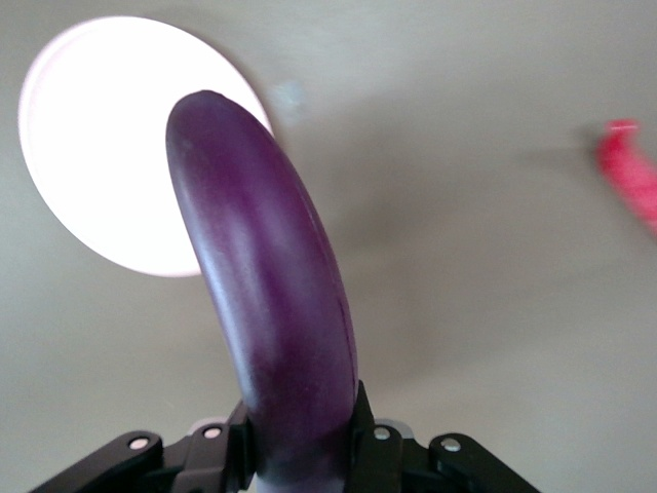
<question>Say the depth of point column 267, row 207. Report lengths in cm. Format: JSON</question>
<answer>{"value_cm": 10.1}</answer>
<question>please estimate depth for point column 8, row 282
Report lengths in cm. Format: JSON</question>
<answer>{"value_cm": 39.1}</answer>
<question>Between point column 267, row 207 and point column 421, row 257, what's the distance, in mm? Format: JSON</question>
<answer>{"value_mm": 283}</answer>
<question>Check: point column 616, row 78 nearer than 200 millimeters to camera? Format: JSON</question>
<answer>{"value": false}</answer>
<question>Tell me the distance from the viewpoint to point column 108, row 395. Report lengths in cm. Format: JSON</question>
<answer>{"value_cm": 44.2}</answer>
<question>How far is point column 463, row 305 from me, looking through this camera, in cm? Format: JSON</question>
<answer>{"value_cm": 38.3}</answer>
